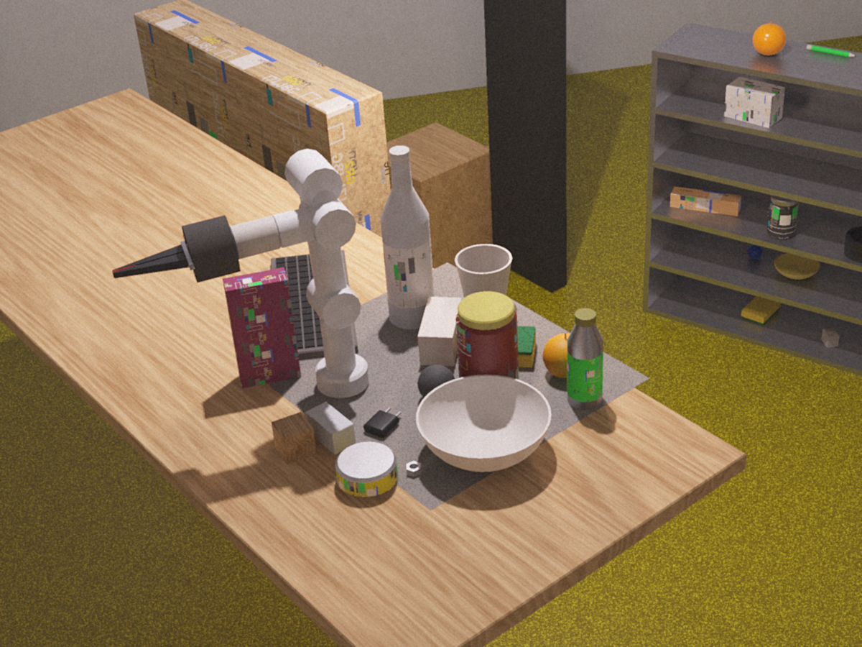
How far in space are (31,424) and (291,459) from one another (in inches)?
69.34

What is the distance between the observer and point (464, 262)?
2177 millimetres

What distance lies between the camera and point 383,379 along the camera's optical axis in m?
2.035

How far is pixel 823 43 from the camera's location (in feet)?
16.929

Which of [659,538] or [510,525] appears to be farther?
[659,538]

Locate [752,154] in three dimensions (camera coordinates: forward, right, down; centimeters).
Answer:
(342.9, 82.8, -43.4)

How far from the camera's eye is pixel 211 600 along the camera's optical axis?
287.2 cm

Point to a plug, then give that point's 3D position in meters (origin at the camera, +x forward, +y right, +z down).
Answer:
(381, 423), at (1.921, -0.071, 0.145)

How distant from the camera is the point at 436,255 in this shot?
12.599ft

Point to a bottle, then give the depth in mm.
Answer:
[585, 361], 1896 mm

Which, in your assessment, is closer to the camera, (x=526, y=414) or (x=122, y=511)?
(x=526, y=414)

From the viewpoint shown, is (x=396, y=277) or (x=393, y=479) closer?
(x=393, y=479)

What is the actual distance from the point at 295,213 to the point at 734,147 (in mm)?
1953

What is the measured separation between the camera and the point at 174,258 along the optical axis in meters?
1.770

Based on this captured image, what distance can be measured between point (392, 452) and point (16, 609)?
55.80 inches

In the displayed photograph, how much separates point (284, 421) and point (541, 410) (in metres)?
0.364

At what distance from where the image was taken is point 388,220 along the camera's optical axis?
204.7 centimetres

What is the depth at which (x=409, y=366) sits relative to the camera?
2059mm

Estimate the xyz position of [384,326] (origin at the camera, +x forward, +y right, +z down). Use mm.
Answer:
(2155, -75, 5)
